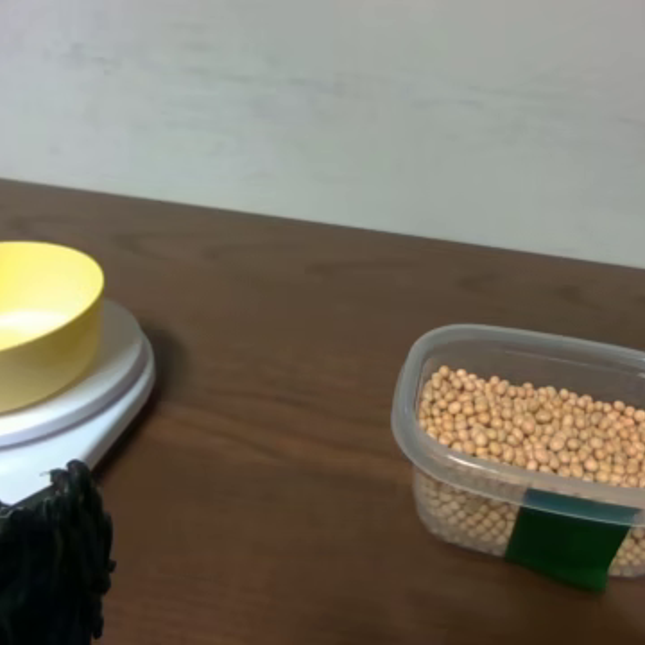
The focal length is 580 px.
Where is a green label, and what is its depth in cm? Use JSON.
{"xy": [563, 545], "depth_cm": 26.2}
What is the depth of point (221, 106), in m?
0.581
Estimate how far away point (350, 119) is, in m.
0.570
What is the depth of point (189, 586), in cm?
26.5
